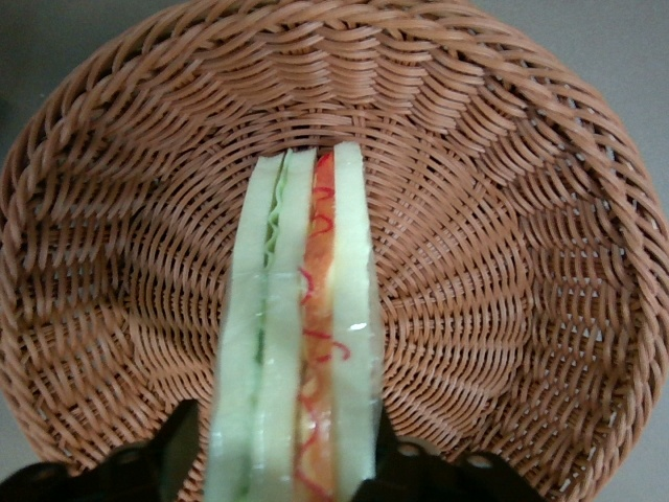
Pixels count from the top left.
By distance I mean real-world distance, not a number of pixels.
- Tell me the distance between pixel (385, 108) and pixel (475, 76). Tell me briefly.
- Roughly 1.7 inches in a straight line.
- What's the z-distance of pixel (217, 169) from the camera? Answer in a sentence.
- It's 7.6 inches away.
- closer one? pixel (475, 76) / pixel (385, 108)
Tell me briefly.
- Pixel (475, 76), by the look of it.
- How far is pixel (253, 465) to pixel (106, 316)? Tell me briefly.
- Approximately 5.5 inches.
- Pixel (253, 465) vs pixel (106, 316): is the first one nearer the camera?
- Yes.
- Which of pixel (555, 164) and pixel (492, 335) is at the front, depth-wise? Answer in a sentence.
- Pixel (555, 164) is closest.
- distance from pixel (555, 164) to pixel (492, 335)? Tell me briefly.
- Roughly 3.7 inches.
